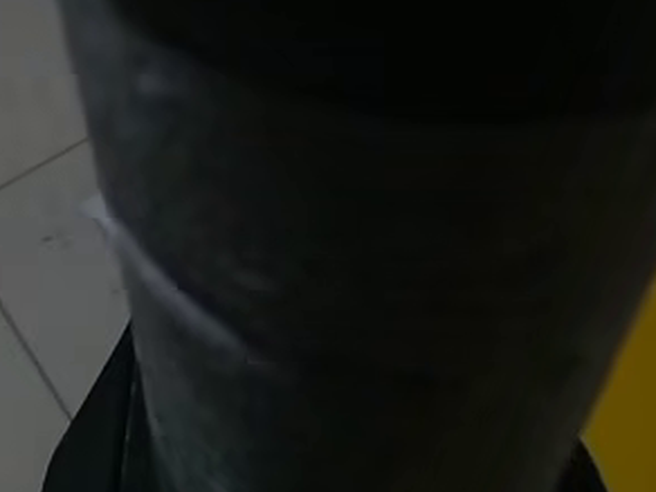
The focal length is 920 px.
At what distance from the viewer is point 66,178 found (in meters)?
0.967

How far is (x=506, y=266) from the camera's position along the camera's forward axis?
1.93 inches

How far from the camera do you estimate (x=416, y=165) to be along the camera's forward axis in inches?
1.78

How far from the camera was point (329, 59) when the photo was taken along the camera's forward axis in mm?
43

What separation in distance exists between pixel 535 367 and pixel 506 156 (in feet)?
0.051

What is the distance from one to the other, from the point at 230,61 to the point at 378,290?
15 millimetres

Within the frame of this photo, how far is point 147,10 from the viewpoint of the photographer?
4.5 centimetres

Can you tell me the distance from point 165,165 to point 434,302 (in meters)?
0.017

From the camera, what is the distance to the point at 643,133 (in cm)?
4.7

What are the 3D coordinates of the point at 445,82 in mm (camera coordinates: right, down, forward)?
(6, -8, 43)

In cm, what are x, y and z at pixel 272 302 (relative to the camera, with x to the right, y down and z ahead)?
(-0.3, 0.3, 5.2)

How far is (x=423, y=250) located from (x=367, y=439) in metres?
0.014

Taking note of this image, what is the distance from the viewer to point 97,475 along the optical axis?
0.069 meters

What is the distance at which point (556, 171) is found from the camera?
0.046m

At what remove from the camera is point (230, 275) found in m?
0.053

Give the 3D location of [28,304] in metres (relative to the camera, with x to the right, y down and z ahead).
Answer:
(-0.292, 0.057, 0.874)
